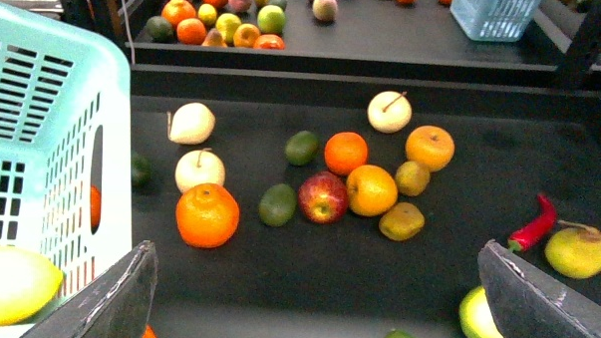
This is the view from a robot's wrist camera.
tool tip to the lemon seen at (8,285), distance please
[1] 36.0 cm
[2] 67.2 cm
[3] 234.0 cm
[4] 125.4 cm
1
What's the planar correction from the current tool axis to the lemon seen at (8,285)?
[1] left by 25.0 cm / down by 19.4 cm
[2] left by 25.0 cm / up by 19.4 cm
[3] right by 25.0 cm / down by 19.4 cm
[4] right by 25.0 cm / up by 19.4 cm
1
